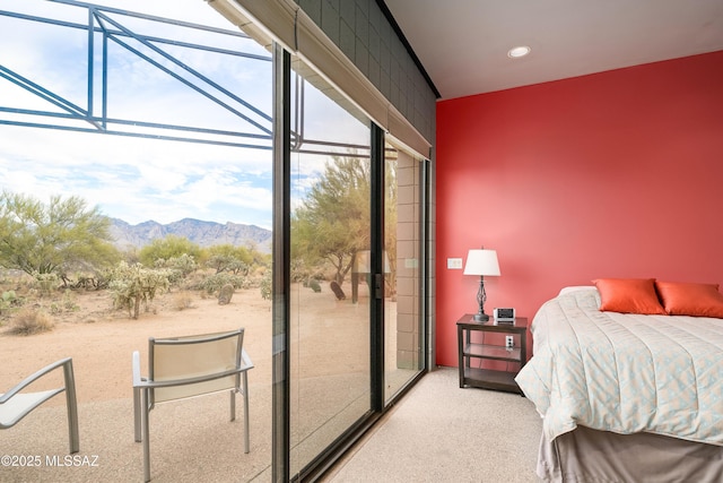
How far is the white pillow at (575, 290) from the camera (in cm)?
333.9
